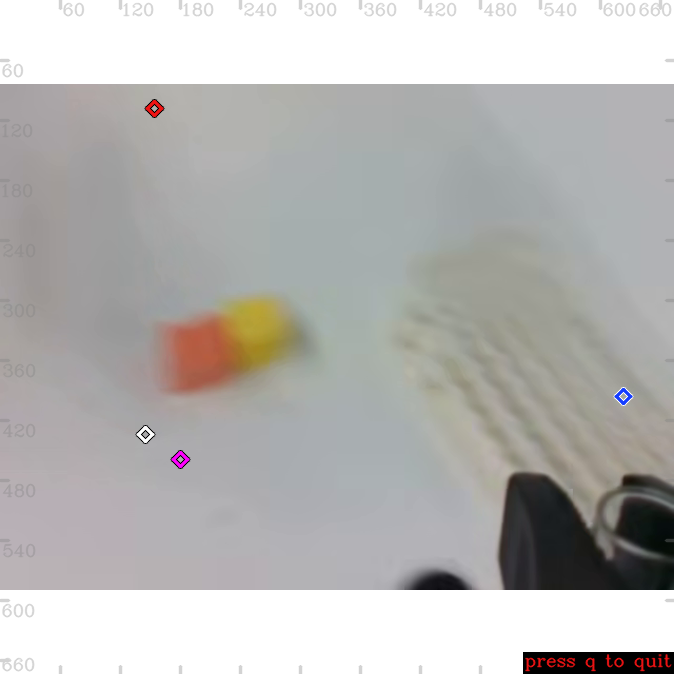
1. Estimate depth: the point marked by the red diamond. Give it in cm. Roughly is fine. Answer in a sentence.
I'd estimate 62 cm.
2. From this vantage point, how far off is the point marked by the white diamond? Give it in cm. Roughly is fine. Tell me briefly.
40 cm, roughly.
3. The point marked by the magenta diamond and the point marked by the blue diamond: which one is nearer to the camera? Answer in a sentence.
The point marked by the magenta diamond is closer.
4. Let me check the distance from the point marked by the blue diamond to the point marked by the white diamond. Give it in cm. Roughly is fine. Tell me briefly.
Roughly 33 cm in a straight line.
